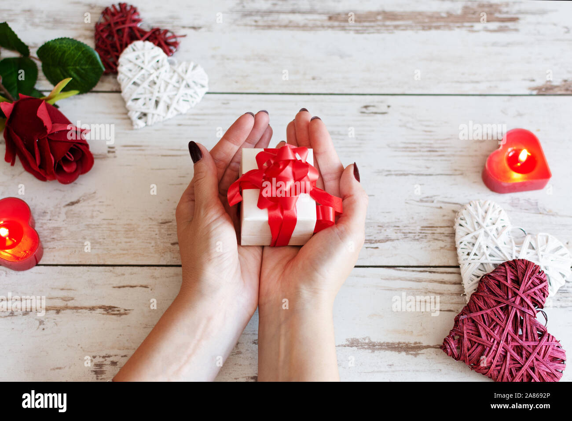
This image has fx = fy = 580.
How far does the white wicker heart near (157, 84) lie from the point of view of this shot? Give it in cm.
46.3 centimetres
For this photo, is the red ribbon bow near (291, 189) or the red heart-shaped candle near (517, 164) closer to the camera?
The red ribbon bow
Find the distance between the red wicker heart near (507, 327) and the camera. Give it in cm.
41.2 centimetres
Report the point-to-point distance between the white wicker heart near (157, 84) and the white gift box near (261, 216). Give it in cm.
15.8 centimetres
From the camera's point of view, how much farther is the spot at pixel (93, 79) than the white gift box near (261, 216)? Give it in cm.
8.6 centimetres
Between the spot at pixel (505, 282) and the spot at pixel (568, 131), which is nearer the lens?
The spot at pixel (505, 282)
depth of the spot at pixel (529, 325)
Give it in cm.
41.4 centimetres
